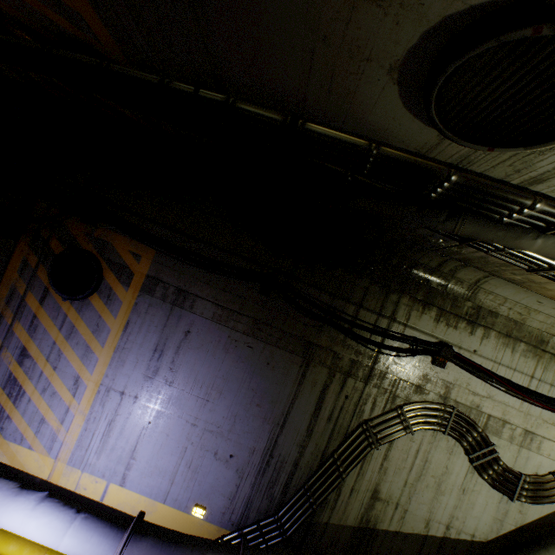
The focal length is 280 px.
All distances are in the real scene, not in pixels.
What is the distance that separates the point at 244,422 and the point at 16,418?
3593mm

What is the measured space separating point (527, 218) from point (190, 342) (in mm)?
4309

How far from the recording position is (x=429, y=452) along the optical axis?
4.43 meters

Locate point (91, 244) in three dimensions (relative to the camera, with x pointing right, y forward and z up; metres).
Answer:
(-2.98, 4.45, 0.52)

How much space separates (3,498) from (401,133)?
18.2 feet

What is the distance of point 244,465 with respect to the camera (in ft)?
14.4

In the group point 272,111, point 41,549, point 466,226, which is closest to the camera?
point 272,111

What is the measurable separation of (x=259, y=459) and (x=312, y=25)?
5.16 metres

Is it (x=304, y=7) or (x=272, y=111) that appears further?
(x=272, y=111)

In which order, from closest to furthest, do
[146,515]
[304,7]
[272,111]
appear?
[304,7]
[272,111]
[146,515]

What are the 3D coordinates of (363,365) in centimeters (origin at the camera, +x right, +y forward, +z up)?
(138, 445, -141)

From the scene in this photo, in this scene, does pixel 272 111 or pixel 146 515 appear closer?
pixel 272 111

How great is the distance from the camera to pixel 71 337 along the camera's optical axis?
441 cm

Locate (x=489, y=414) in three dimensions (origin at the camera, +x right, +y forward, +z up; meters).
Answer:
(3.41, 4.46, -2.21)

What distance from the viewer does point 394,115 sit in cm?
185

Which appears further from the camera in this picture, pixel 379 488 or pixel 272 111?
pixel 379 488

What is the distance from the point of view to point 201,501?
4.38 meters

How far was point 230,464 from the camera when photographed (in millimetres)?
4395

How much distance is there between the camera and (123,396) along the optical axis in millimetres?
4402

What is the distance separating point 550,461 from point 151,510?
21.0ft

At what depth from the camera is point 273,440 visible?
4410mm

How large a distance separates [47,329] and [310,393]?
4.32m

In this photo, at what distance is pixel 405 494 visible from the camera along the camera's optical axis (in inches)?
174
